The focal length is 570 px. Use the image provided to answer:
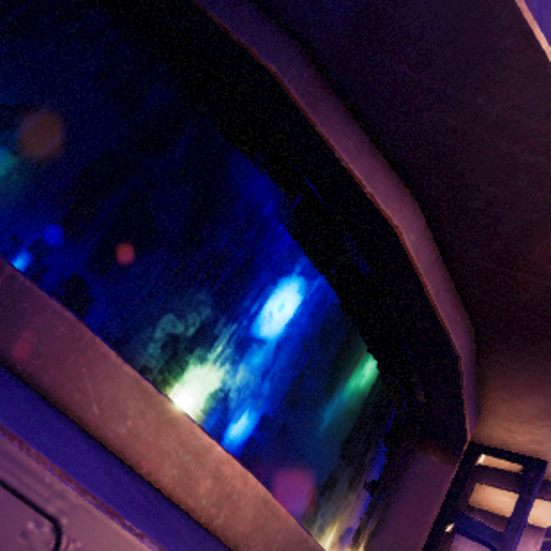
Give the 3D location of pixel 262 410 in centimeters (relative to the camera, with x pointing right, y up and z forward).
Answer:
(-6, -47, 194)

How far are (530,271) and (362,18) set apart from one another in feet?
3.70

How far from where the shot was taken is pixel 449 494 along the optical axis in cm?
322

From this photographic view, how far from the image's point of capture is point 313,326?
7.01 feet

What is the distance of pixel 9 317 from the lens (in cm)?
128

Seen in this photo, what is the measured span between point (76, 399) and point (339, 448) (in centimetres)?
125

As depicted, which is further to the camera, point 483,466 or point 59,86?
point 483,466

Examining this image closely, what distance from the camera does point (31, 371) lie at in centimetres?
127

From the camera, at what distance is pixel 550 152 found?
201cm

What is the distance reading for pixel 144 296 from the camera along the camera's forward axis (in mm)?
1704

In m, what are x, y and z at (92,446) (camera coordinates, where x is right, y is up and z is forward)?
(-0.41, -0.38, 1.20)

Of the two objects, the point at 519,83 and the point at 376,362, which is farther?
the point at 376,362

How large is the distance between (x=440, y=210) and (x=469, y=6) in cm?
69

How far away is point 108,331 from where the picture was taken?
1615 millimetres

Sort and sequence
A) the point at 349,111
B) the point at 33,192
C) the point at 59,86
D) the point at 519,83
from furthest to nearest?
the point at 349,111 → the point at 519,83 → the point at 59,86 → the point at 33,192

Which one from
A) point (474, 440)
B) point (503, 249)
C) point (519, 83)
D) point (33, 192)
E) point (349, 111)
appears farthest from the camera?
point (474, 440)

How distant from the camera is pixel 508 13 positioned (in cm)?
178

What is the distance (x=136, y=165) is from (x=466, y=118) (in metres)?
1.06

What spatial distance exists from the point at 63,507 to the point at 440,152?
1.74m

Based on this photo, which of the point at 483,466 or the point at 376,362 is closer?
the point at 376,362

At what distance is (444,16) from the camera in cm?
183

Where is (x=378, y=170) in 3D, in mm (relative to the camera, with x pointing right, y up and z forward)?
(335, 354, 2138)

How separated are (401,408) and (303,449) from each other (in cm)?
75
